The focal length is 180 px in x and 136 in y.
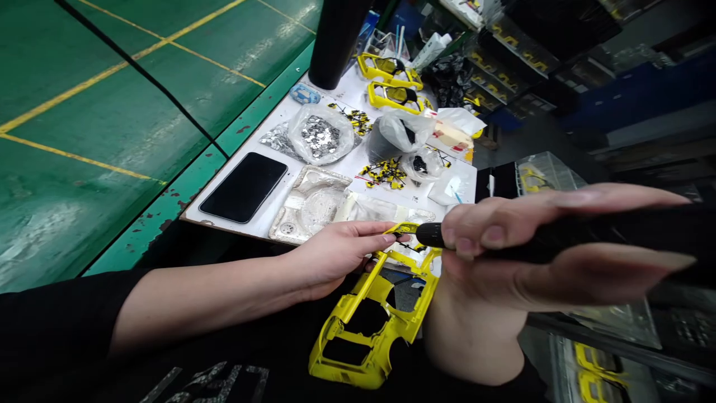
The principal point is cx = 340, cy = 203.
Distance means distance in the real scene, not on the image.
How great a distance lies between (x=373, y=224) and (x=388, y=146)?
268 millimetres

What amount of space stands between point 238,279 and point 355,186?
29.1 centimetres

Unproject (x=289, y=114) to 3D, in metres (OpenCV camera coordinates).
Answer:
(-0.109, -0.250, 0.375)

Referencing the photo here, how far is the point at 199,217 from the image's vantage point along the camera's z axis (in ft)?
0.893

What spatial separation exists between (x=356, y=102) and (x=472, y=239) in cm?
54.3

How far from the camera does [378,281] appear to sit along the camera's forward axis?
10.23 inches

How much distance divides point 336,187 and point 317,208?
0.063 metres

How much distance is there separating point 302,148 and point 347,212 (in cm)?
18.6

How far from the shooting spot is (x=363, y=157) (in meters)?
0.418

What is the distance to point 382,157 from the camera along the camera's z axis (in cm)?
41.3

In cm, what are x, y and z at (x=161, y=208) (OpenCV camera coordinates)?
(-27.2, 1.0, 26.7)

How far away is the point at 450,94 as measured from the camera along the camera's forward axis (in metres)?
0.570

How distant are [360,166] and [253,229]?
27.9cm

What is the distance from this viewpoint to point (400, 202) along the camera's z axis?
41.2 centimetres

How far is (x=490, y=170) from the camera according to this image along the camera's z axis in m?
0.783

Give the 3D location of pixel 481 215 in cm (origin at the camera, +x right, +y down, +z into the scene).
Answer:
(9.4, 1.1, 11.8)

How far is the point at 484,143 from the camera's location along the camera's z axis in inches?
79.18

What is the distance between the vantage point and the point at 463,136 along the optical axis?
1.599ft
